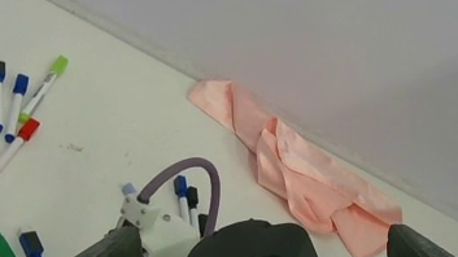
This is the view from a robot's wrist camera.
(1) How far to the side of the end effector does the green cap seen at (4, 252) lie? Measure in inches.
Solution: Just about 9 in to the left.
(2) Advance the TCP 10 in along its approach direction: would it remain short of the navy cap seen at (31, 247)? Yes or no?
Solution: no
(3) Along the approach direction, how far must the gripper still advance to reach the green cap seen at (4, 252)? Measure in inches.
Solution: Around 6 in to go.
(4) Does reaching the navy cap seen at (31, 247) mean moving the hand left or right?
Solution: left
